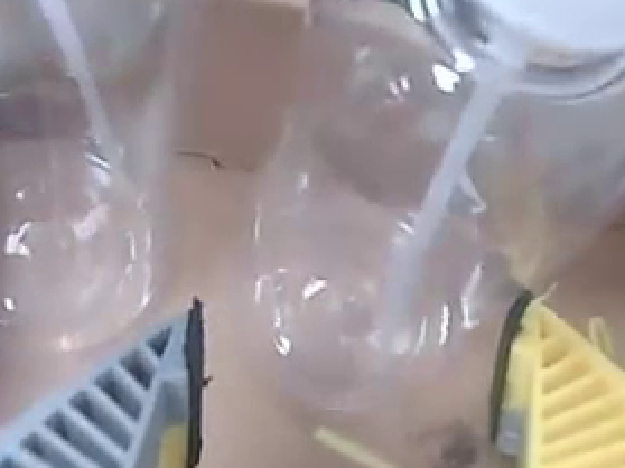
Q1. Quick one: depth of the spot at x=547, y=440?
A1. About 10.9 cm.

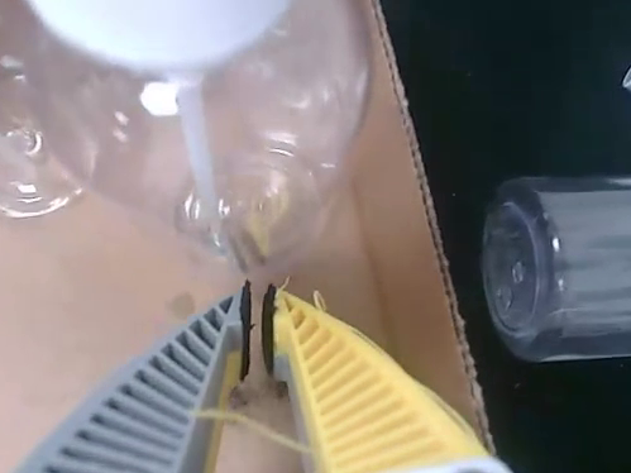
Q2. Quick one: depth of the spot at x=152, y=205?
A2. About 15.6 cm.

